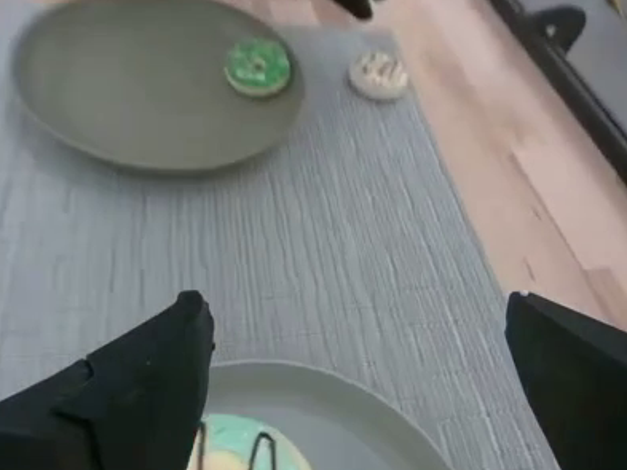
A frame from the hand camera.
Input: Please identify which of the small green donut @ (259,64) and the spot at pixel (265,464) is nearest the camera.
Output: the spot at pixel (265,464)
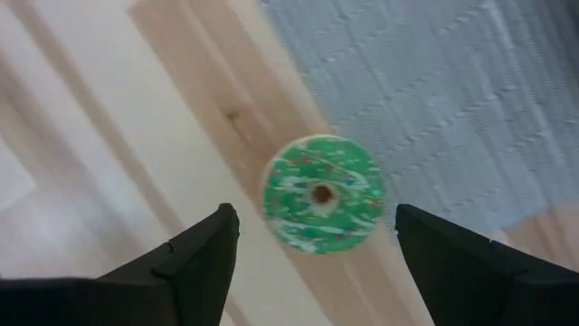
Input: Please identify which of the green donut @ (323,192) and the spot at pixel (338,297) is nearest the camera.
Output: the green donut @ (323,192)
